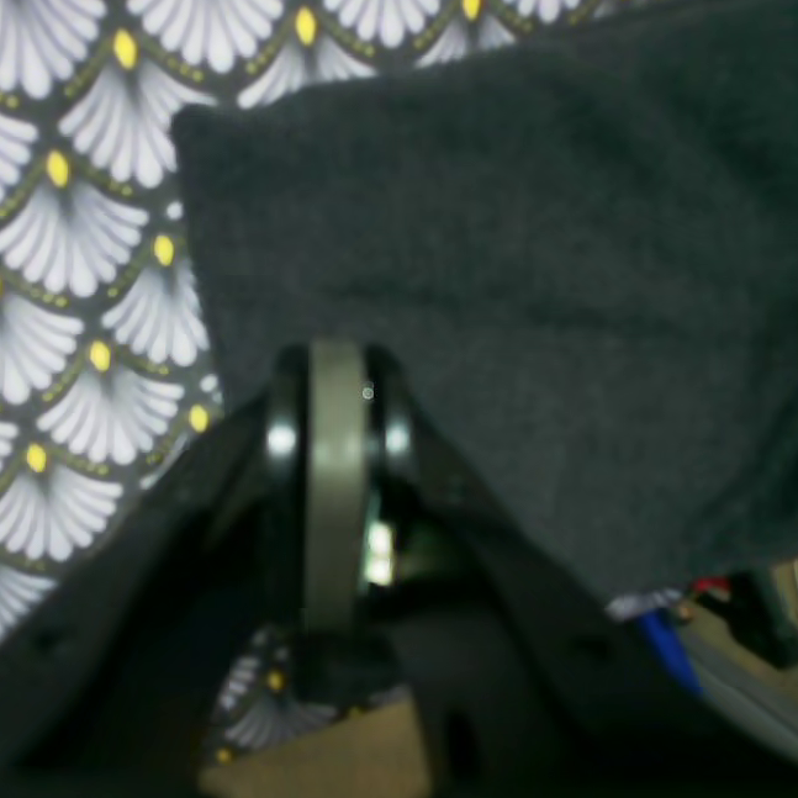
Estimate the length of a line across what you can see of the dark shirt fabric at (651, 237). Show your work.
Physical size ~ 14.4 cm
Edges: (599, 23), (731, 568)
Size in pixels = sqrt((731 - 599)**2 + (568 - 23)**2) = 561 px
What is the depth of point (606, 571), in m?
0.179
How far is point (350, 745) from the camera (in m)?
0.196
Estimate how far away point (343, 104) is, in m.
0.131
